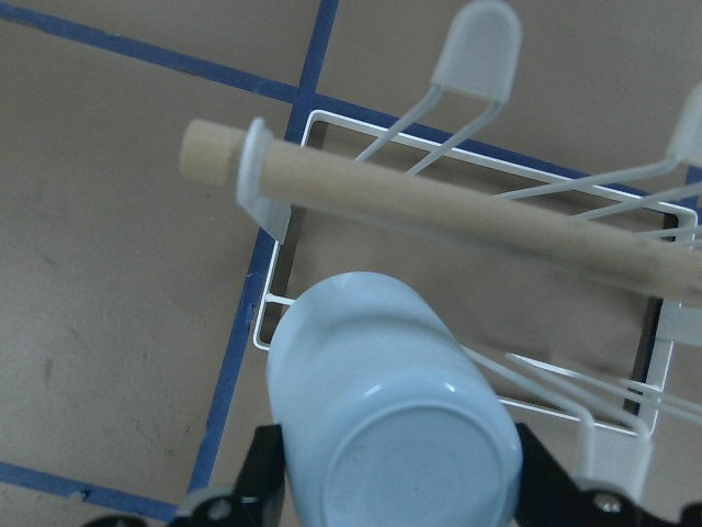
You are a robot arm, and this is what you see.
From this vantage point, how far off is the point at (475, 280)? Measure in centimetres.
The point at (475, 280) sits 29.0cm from the camera.
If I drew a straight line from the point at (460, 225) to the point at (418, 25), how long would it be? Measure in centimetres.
The direct distance between the point at (460, 225) and the point at (418, 25) works out to 22.2cm.
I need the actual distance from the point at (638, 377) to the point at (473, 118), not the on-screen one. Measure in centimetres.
The Euclidean distance from the point at (638, 377) to the point at (473, 118) measures 17.8cm.
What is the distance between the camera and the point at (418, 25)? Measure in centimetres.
From the viewpoint of this photo, the point at (418, 25) is 29.3cm away.
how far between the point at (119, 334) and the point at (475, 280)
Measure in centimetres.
The distance from the point at (119, 334) to the point at (475, 280) is 19.9cm.
